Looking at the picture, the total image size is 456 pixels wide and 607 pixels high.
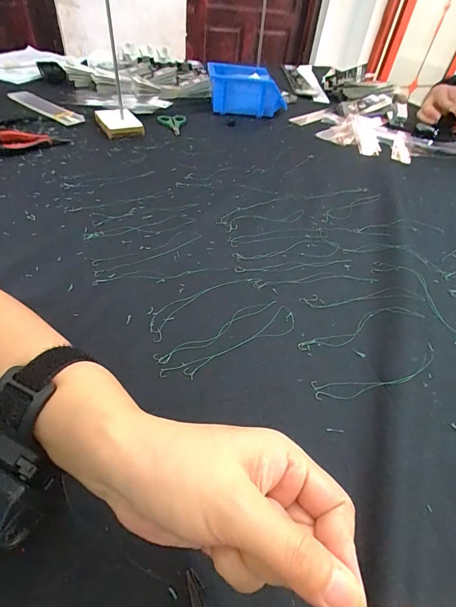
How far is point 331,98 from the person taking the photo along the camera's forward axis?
98.8 centimetres

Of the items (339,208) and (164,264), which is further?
(339,208)

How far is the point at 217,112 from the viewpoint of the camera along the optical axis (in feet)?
2.526

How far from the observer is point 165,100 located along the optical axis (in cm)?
77.1

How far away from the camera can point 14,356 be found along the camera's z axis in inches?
7.99

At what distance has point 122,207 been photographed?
48.1 cm

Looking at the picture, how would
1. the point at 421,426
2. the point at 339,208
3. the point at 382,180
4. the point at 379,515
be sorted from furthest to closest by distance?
the point at 382,180 → the point at 339,208 → the point at 421,426 → the point at 379,515

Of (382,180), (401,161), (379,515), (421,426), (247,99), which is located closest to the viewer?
(379,515)

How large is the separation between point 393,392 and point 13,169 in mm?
602

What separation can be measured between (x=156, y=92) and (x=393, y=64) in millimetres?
2067

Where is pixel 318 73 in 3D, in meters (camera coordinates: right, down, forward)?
(0.291, -0.739, 1.087)

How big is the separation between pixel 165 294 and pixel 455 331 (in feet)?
1.063

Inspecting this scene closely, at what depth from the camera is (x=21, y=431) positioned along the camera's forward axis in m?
0.186

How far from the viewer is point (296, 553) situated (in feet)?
0.437

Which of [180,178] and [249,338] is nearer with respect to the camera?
[249,338]

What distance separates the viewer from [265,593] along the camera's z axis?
0.679ft

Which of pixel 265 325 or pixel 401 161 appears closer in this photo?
pixel 265 325

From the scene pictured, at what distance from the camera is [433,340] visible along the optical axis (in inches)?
14.12

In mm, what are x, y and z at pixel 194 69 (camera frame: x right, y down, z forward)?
(-93, -643, 931)

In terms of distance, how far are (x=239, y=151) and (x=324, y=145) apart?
0.208 metres

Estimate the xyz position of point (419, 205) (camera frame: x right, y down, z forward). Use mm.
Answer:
(319, -164, 563)

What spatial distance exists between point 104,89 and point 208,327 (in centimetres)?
74.5

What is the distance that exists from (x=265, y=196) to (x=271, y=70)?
2.069m
